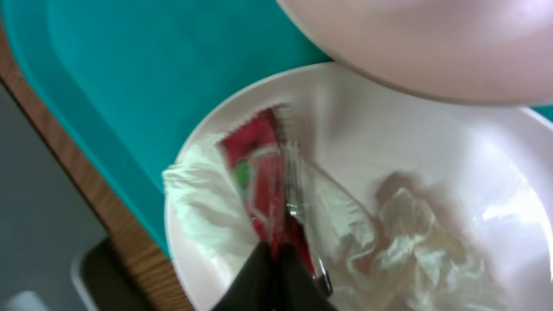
> Give the depth of the point at (411, 248) relative to the camera. (Unit: cm)
The depth at the point at (411, 248) is 10.5 cm.
> Is the point at (310, 293) or is the point at (104, 47) the farther one from the camera?
Given the point at (310, 293) and the point at (104, 47), the farther one from the lens is the point at (104, 47).
> Of the point at (28, 124) and the point at (426, 142), which one is farther from the camera?
Between the point at (426, 142) and the point at (28, 124), the more distant from the lens is the point at (28, 124).
